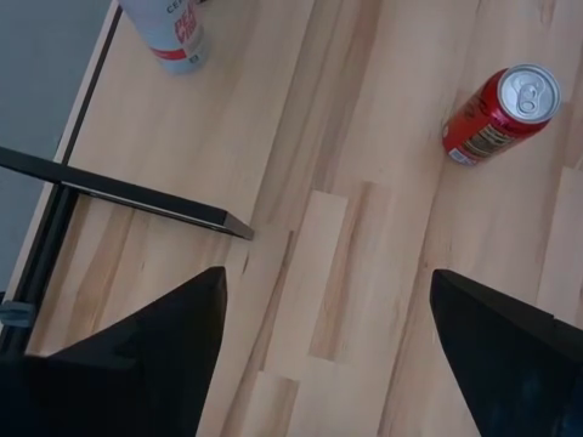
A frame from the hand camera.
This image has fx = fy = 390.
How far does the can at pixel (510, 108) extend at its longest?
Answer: 0.124 metres
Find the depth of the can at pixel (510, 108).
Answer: 0.333 metres
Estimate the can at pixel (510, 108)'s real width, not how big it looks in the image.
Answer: 0.061 metres
